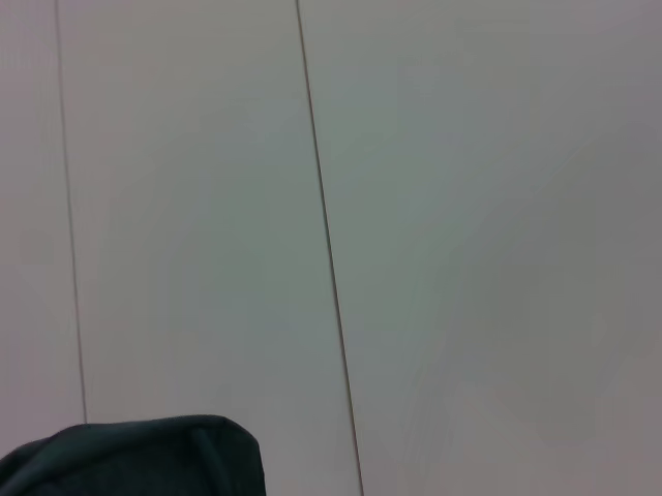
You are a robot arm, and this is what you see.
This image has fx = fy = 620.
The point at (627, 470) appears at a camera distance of 53 cm.
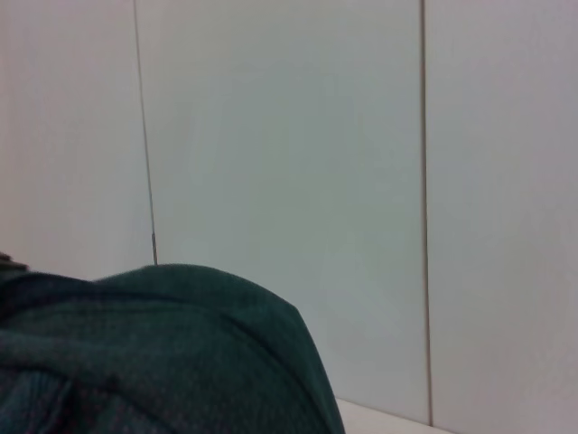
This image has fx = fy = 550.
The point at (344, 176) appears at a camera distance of 47 cm.
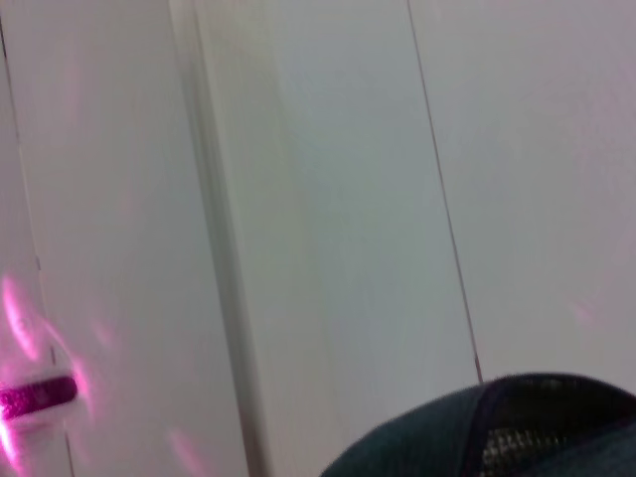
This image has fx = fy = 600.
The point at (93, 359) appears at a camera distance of 123 cm.
